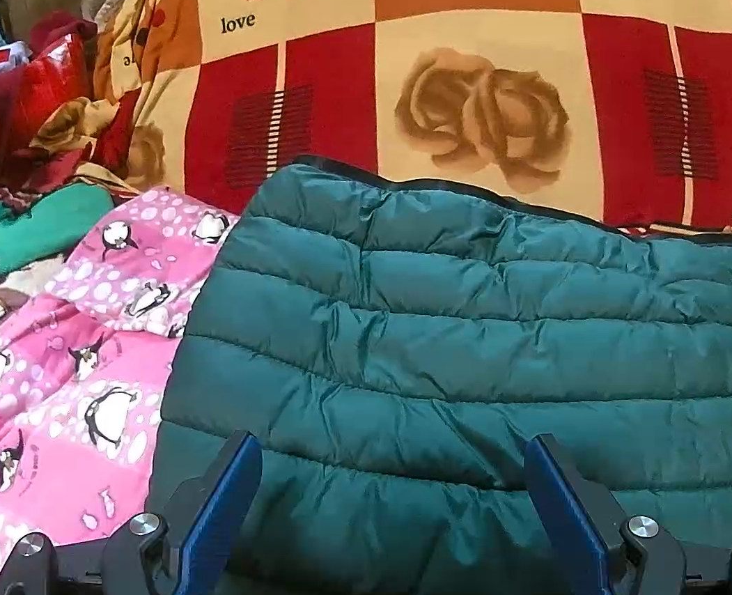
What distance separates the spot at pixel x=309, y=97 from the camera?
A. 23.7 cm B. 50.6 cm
B.
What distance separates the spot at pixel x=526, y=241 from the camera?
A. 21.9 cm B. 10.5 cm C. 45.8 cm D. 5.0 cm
A.
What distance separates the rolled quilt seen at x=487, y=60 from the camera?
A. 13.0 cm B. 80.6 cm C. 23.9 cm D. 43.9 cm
D.
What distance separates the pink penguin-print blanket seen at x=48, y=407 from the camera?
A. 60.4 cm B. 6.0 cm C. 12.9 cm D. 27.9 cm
D.
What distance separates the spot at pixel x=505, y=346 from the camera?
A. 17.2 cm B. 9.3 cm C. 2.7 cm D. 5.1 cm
A.
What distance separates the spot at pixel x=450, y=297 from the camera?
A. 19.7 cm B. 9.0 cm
A.
